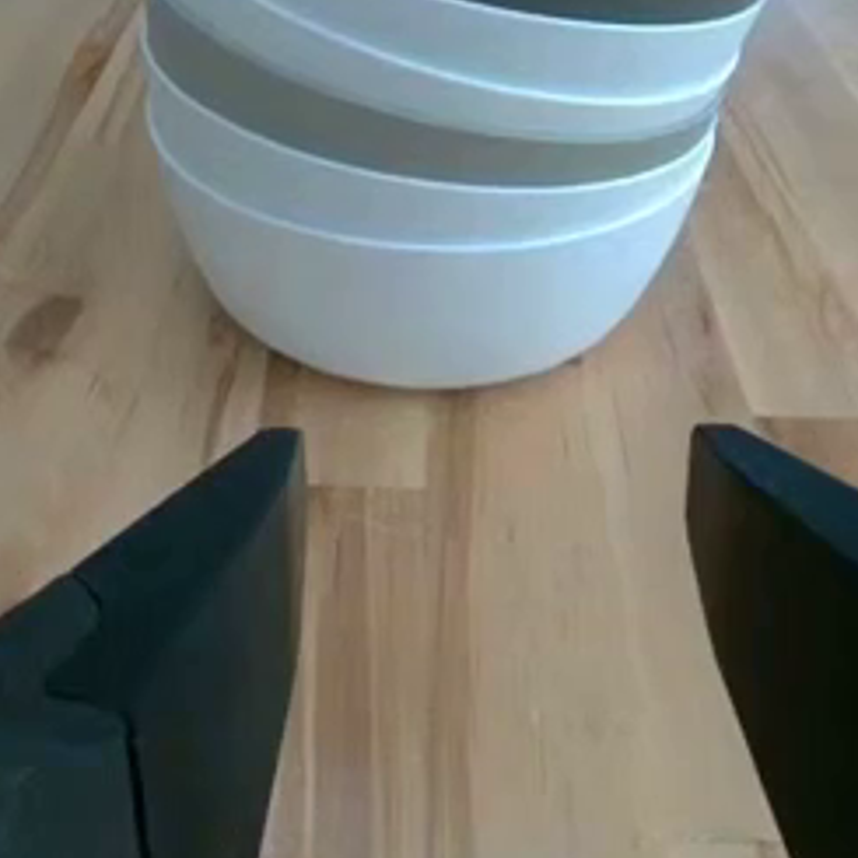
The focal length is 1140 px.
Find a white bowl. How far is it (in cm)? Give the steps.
Location: (393, 313)
Edge pixels: (198, 262), (642, 289)
Span in pixels = √((642 − 198)² + (289 − 262)²) = 445 px
True span ≈ 11.8 cm
Distance = focal length × true span ÷ span in pixels = 1140 × 11.8 ÷ 445 = 30.2 cm
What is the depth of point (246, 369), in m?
0.317
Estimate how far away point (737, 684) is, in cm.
9.4
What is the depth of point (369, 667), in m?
0.238
